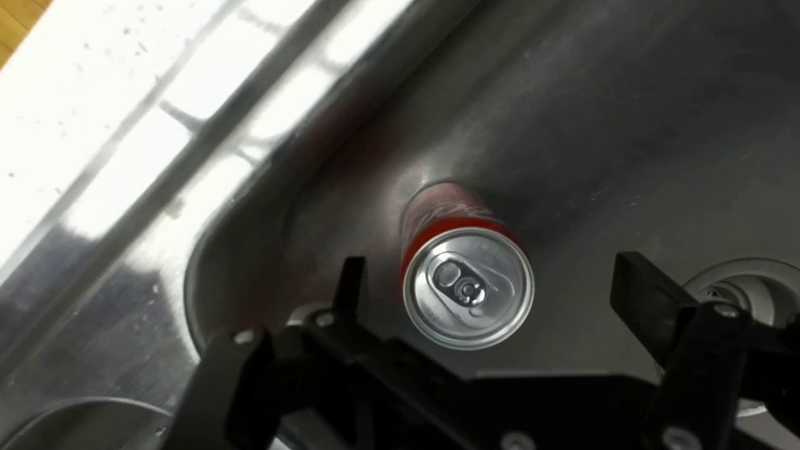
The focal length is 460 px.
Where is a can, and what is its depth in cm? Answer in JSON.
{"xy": [467, 272], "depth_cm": 18.8}
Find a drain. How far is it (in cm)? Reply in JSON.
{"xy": [754, 283], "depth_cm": 31.3}
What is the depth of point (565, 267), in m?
0.299
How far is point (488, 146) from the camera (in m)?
0.279
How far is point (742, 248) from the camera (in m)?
0.298
